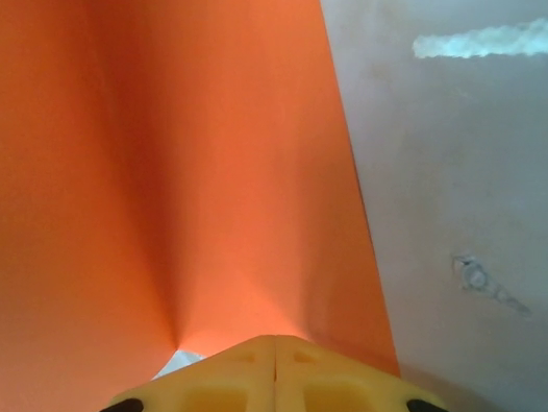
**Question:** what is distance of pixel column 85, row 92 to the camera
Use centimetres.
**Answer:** About 10 cm from the camera.

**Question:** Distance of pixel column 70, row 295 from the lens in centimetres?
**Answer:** The camera is 11 cm from pixel column 70, row 295.

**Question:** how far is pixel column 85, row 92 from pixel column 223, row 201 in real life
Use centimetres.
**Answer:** Looks like 5 cm.

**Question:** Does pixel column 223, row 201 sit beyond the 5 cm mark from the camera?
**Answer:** yes

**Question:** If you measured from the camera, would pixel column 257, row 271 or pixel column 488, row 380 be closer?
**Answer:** Pixel column 488, row 380 is in front.

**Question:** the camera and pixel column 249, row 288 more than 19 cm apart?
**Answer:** no

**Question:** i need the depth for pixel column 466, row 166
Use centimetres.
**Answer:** It's about 6 cm away.

